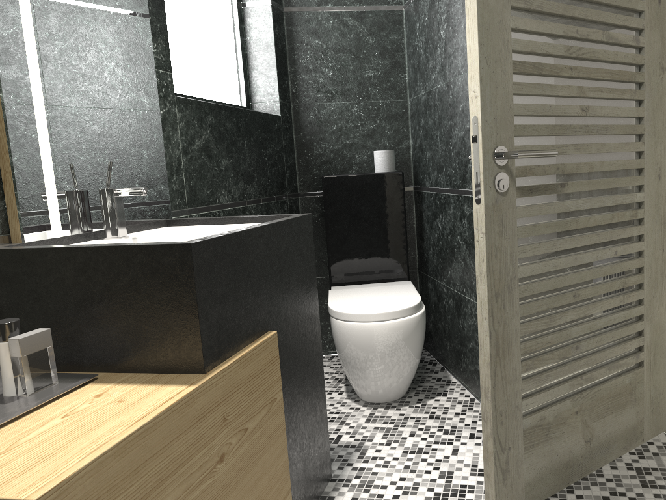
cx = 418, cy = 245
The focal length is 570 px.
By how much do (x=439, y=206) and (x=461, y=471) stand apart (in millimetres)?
1475

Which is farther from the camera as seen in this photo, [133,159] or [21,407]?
[133,159]

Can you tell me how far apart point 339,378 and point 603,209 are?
74.6 inches

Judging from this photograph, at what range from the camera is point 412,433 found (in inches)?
102

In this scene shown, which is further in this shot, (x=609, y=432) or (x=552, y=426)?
(x=609, y=432)

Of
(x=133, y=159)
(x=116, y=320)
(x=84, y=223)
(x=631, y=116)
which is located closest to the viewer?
(x=116, y=320)

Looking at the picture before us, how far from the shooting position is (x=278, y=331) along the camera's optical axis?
71.1 inches

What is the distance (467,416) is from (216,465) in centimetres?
157

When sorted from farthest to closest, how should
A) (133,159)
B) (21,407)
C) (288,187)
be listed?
1. (288,187)
2. (133,159)
3. (21,407)

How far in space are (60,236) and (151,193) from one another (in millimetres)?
454

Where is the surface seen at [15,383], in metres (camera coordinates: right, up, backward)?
(-4.07, -1.39, -5.75)

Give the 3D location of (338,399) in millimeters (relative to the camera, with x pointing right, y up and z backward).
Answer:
(-425, -818, -3027)

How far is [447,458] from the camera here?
2.36 meters

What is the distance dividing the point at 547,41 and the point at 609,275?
88 centimetres

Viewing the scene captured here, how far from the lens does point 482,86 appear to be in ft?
5.59

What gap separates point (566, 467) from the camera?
210cm

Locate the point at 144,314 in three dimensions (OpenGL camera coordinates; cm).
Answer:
(-67, -17, -139)

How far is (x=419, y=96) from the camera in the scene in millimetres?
3406

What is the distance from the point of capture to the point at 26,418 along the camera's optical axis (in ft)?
3.87

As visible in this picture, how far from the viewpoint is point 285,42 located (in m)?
3.46

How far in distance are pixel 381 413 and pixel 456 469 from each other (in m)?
0.66

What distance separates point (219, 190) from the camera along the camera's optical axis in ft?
8.73

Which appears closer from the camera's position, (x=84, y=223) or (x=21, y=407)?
(x=21, y=407)
